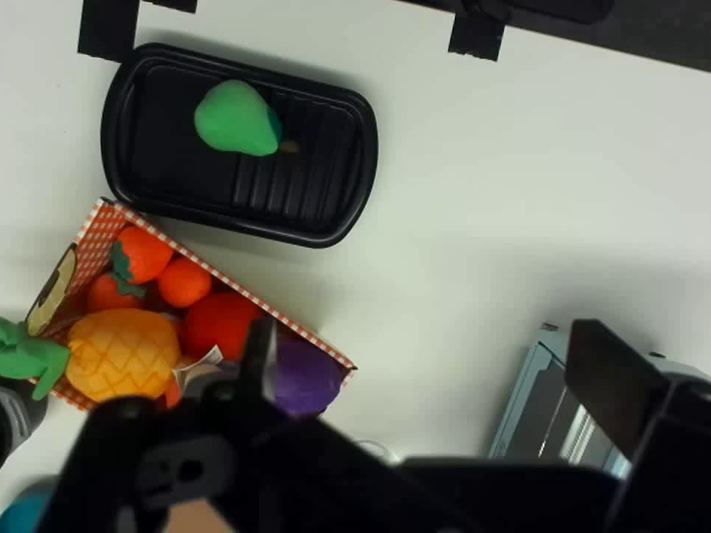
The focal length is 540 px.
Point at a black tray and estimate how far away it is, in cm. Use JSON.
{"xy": [284, 197], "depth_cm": 54.0}
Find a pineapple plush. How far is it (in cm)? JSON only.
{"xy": [123, 339], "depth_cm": 45.7}
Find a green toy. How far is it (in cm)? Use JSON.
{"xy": [24, 357], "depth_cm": 43.9}
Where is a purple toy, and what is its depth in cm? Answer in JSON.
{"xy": [310, 374], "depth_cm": 47.0}
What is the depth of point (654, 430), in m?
0.095
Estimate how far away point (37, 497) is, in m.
0.607
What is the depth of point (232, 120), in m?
0.478
